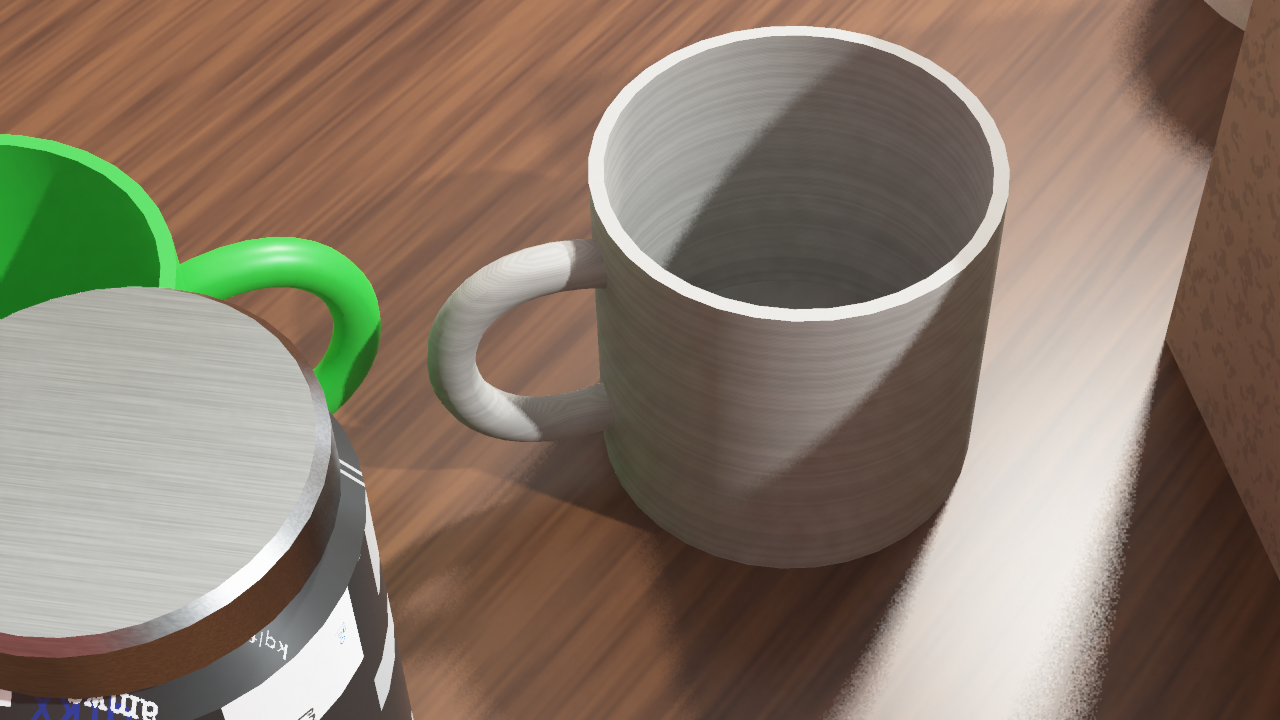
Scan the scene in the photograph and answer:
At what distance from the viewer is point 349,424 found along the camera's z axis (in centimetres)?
46.6

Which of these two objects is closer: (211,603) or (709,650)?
(211,603)

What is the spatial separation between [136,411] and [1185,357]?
0.251m

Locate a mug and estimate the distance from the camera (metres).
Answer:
(778,222), 0.470 metres

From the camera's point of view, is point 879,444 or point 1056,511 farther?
point 1056,511

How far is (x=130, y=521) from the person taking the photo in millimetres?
300

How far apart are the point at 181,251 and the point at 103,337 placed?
182 mm

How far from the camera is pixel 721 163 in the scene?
45.3 centimetres

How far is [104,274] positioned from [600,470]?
0.375 ft

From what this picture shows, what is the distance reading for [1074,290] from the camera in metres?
0.487

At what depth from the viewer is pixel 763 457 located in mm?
409

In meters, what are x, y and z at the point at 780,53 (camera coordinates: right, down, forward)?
(0.029, -0.064, 0.432)

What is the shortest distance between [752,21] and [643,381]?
0.171 m

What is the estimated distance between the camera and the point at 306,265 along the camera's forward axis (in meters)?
0.406

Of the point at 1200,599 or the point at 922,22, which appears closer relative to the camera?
the point at 1200,599

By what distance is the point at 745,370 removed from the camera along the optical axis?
1.280ft

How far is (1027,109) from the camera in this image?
0.527m

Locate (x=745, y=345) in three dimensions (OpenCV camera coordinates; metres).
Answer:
(0.020, -0.003, 0.385)
